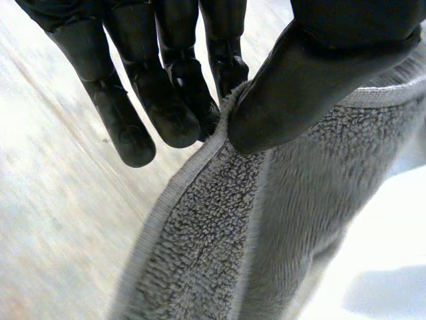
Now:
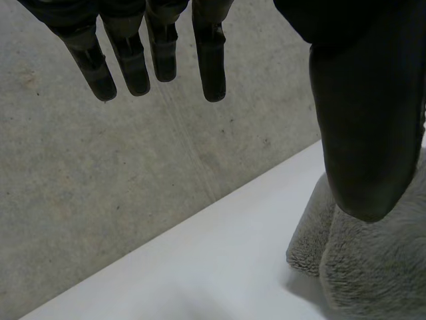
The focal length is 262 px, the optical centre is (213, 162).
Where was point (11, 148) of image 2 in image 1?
out of view
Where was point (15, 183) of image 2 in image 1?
out of view
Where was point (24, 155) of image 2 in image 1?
out of view
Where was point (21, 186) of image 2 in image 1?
out of view
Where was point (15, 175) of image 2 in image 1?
out of view
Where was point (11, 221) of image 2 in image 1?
out of view
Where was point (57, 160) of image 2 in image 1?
out of view
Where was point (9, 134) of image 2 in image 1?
out of view
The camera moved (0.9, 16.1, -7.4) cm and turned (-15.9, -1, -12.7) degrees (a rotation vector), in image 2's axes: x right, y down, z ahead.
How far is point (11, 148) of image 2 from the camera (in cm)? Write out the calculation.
Match in image 1: out of view, so can't triangulate
Depth by eye ≈ 50.4 cm
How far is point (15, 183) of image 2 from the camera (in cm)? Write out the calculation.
Match in image 1: out of view, so can't triangulate
Depth by eye ≈ 50.4 cm
